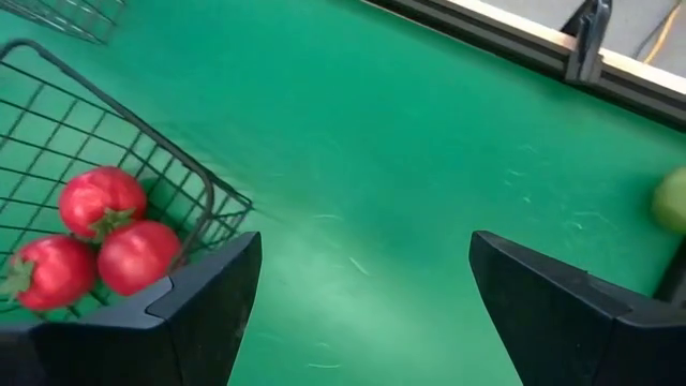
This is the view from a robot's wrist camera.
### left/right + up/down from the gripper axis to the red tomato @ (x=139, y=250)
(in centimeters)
19 centimeters to the left / 10 centimeters down

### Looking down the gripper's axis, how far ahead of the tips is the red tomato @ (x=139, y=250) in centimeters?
17 centimeters

